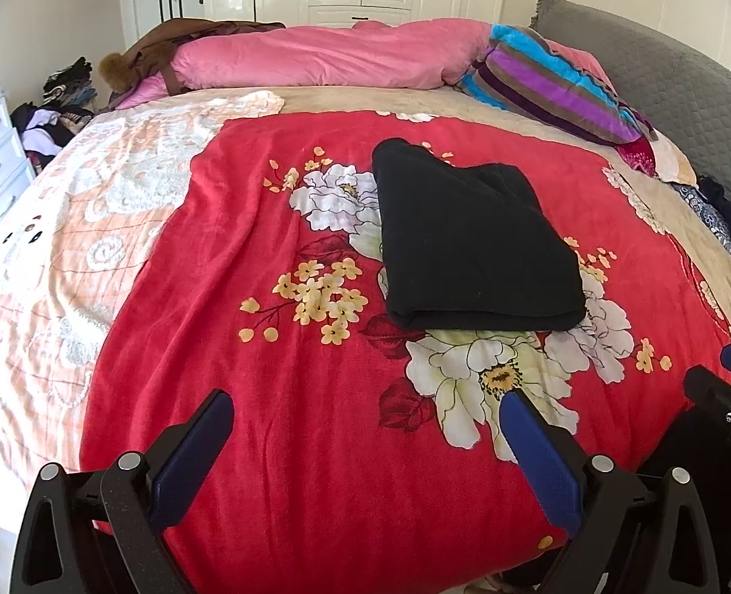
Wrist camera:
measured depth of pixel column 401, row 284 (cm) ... 26.0
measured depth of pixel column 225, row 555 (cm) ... 15.1
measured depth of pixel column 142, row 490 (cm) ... 5.6
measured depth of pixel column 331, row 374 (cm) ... 24.5
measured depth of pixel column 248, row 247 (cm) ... 32.8
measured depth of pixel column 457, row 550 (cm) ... 16.6
